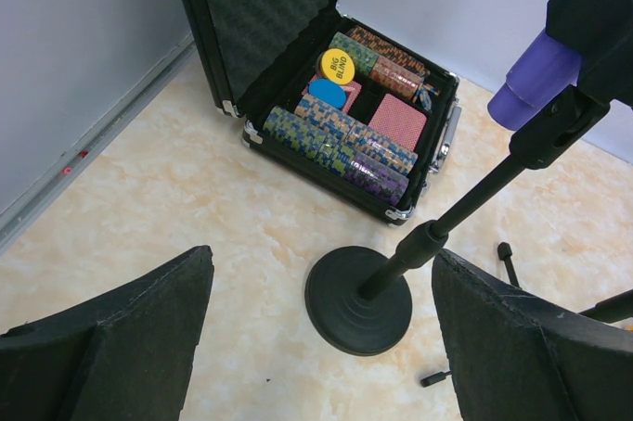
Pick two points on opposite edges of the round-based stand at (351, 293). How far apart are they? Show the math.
True span: about 10.7 cm
Edges: (321, 258), (395, 344)
Span in the image = sqrt((395 - 321)^2 + (344 - 258)^2) = 113 px
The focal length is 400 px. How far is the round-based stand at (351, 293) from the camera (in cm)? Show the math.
Depth = focal length * true span / span in the image = 400 * 10.7 / 113 = 37.9 cm
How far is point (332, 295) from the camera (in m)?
0.380
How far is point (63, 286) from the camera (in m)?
0.330
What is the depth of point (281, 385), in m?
0.340
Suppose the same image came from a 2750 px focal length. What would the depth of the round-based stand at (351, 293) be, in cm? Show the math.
Depth = focal length * true span / span in the image = 2750 * 10.7 / 113 = 260.4 cm
